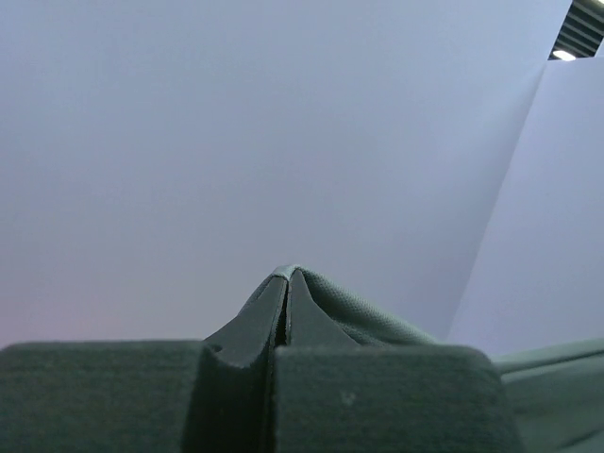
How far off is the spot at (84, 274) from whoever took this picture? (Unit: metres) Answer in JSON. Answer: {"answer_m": 0.679}
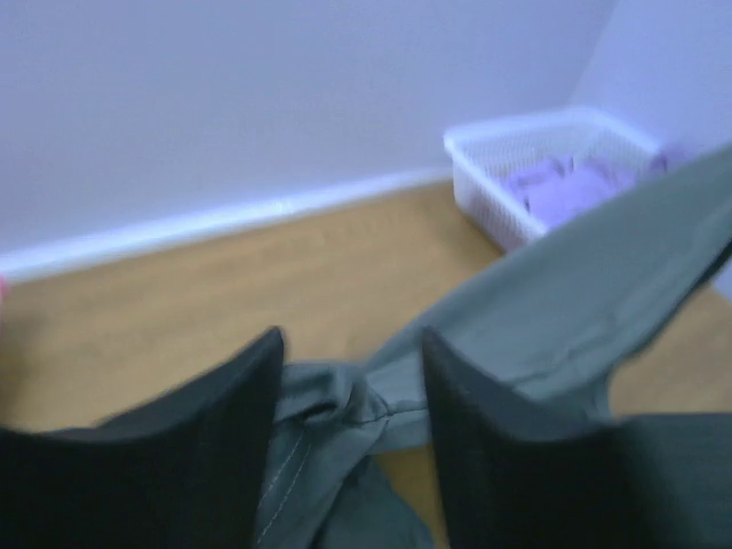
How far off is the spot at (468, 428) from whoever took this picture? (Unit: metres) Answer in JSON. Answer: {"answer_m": 0.070}
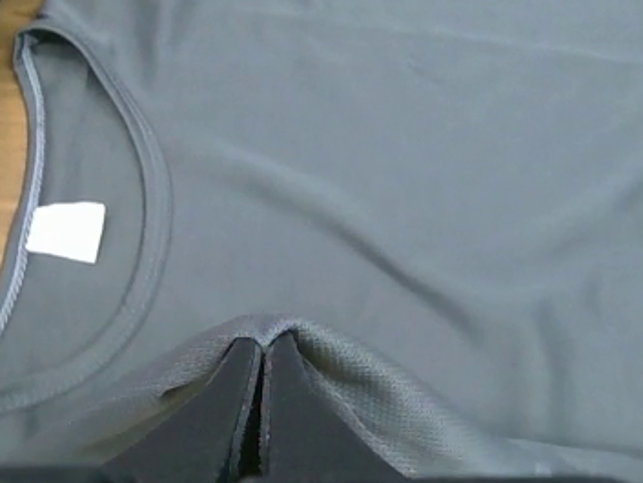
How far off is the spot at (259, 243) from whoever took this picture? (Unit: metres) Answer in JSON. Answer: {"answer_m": 0.328}
